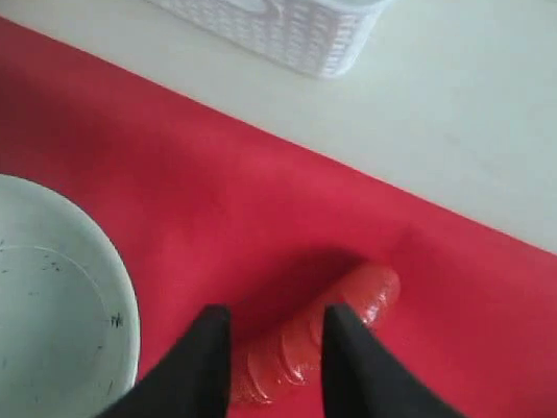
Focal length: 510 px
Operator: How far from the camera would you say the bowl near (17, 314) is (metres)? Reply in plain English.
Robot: Looking through the camera, the bowl near (17, 314) is about 0.235 m away.
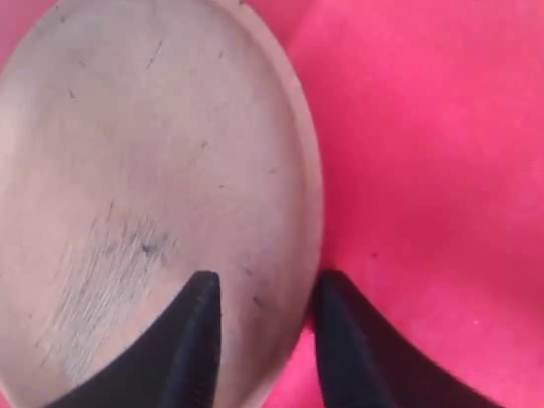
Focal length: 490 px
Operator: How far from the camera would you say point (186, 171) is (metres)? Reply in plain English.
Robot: Looking through the camera, point (186, 171) is about 0.144 m away.
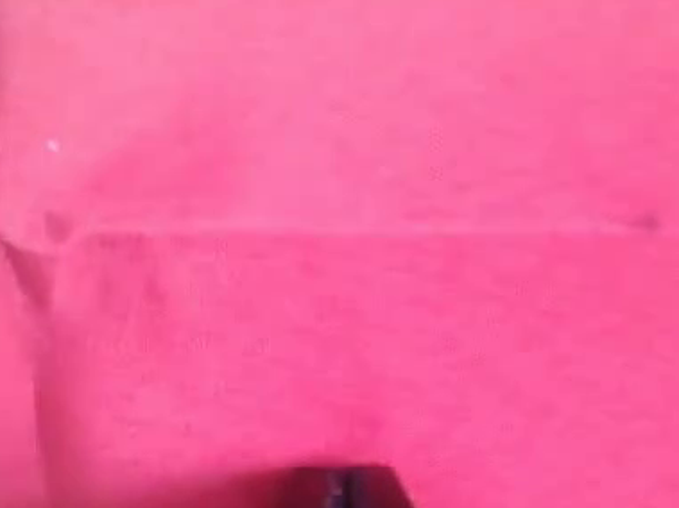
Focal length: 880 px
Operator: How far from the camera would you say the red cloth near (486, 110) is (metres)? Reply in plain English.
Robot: Looking through the camera, the red cloth near (486, 110) is about 0.113 m away.
